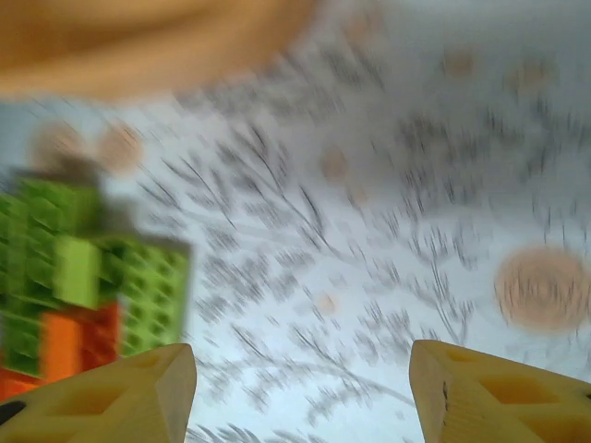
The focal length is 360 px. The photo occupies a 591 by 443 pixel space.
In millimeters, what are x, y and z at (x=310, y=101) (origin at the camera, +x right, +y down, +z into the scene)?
(6, -57, 171)

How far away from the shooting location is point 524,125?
0.151 m

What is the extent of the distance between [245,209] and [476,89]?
11.9 centimetres

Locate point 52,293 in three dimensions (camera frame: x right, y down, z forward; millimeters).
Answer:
(-130, 39, 189)

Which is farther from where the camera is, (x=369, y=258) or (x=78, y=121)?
(x=78, y=121)

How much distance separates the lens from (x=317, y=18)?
0.167 meters

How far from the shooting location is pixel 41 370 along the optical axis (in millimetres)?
190

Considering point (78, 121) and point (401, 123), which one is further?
point (78, 121)

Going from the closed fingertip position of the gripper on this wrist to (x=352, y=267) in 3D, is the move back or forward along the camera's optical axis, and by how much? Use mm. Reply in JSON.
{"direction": "forward", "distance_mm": 79}

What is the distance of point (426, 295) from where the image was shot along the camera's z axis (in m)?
0.165

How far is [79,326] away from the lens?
17.5cm

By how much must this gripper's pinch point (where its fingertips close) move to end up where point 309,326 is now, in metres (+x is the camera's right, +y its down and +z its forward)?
(0.005, 0.017, 0.086)

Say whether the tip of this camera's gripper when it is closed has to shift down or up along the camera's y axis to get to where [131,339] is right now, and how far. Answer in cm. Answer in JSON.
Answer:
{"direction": "down", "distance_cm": 2.7}

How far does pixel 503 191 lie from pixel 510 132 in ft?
0.083

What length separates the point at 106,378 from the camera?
2.81 inches

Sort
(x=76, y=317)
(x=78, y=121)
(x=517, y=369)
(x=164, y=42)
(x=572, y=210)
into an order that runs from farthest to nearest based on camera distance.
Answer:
(x=78, y=121) → (x=76, y=317) → (x=572, y=210) → (x=164, y=42) → (x=517, y=369)

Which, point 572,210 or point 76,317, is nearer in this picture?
point 572,210

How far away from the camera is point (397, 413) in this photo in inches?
6.77

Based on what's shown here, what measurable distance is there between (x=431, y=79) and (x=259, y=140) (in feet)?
0.275

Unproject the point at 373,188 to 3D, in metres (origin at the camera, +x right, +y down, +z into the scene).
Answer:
(0.035, -0.015, 0.167)

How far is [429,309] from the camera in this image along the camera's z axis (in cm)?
16.5

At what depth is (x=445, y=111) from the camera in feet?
0.518

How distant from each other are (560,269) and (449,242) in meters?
0.047

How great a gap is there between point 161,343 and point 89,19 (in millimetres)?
176

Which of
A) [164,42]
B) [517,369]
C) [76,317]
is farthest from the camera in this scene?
[76,317]

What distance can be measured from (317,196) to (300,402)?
105mm

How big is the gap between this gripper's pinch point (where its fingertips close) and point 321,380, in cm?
9.7
